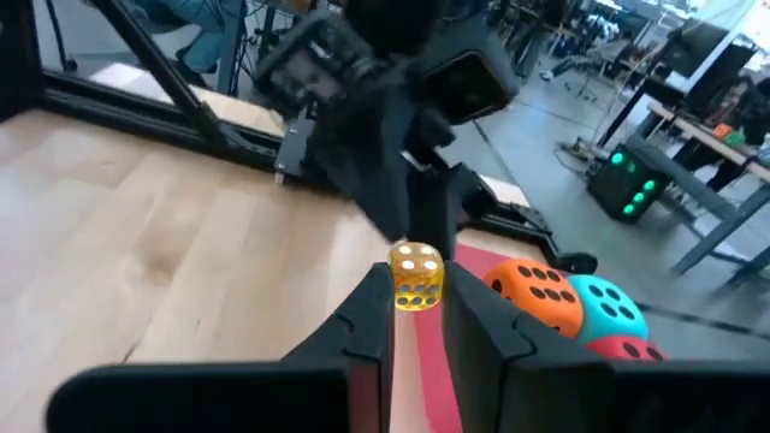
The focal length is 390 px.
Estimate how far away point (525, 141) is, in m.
3.929
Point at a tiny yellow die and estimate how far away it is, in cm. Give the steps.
Location: (415, 262)
Edges: (416, 243), (416, 310)
Span in pixels = 310 - 243 = 67 px
True span ~ 1.9 cm
Depth = focal length * true span / span in pixels = 390 * 1.9 / 67 = 11.1 cm
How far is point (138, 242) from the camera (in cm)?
36.4
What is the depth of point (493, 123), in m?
4.025
